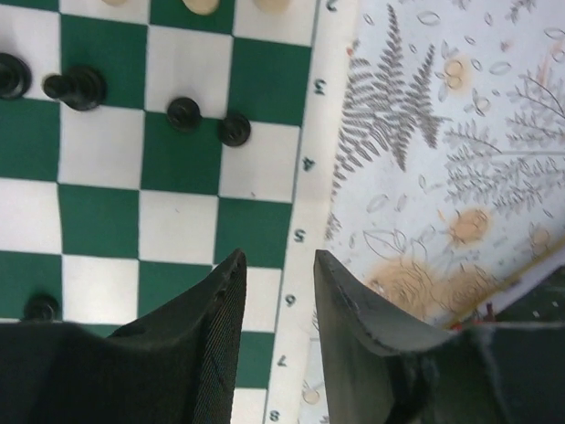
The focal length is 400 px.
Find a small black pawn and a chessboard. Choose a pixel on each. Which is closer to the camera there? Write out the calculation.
Small black pawn: at (76, 88), depth ≈ 15.9 cm
Chessboard: at (106, 202), depth ≈ 18.9 cm
Comparison: 15.9 < 18.9
Closer to the camera: small black pawn
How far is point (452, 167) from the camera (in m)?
0.206
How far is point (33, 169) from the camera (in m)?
0.182
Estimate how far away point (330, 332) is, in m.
0.090
